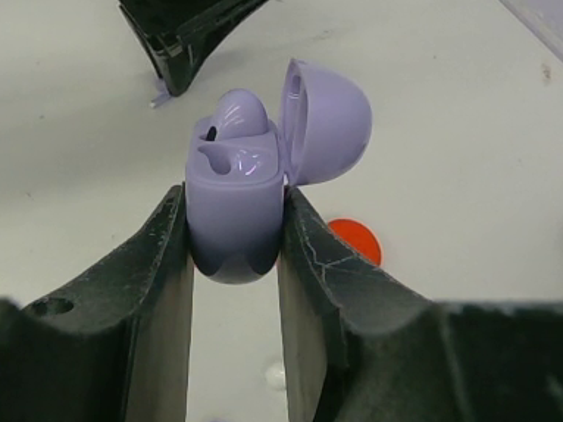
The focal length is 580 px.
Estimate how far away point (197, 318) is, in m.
0.366
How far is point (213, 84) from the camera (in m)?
0.492
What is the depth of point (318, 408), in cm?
7.3
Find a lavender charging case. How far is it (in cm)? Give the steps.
Location: (243, 158)
Edges: (191, 248), (333, 72)
Apparent span = sqrt((333 - 191)**2 + (248 - 72)**2) = 226 px
Actual span ~ 4.7 cm
Distance = focal length * actual span / apparent span = 580 * 4.7 / 226 = 12.1 cm
